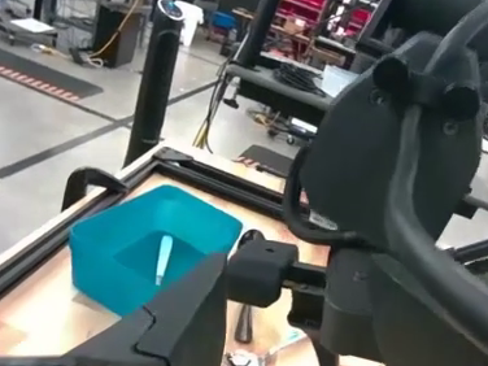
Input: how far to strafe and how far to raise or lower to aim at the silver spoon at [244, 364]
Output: left 27 mm, down 235 mm
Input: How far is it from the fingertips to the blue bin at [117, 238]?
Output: 437 mm
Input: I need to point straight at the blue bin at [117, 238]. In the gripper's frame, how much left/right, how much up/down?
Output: left 184 mm, down 163 mm
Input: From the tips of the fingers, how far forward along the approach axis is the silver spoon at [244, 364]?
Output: 230 mm
